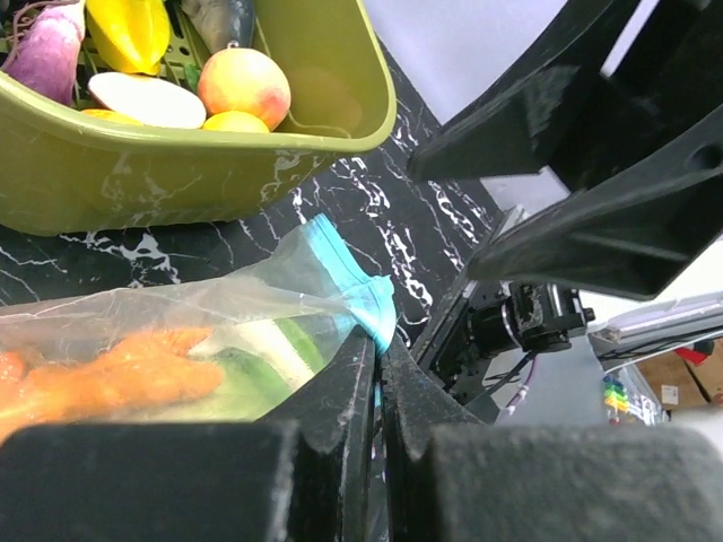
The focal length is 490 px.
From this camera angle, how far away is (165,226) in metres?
0.397

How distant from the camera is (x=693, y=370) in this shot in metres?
2.552

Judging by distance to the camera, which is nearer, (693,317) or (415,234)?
(415,234)

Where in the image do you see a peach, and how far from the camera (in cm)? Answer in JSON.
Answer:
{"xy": [243, 85], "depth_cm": 38.7}

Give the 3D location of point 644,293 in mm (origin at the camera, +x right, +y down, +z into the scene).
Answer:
(109, 8, 182)

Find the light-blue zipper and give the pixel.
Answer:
[371,298]

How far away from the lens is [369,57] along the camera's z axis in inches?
14.84

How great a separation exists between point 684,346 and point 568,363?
19.2 centimetres

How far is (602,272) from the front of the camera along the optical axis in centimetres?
18.2

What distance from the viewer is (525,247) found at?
163mm

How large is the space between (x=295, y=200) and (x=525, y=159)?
0.312 meters

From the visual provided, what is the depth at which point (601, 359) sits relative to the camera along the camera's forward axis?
81.6cm

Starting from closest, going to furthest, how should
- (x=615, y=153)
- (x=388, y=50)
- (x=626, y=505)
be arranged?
(x=626, y=505) < (x=615, y=153) < (x=388, y=50)

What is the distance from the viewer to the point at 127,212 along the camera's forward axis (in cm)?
31.9

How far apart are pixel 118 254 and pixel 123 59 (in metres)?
0.142

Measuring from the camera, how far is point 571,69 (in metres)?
0.188

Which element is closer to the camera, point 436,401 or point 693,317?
point 436,401

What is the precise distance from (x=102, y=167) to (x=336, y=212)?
29.7cm

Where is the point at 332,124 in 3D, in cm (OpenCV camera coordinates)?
(-2.3, -11.9, 40.0)
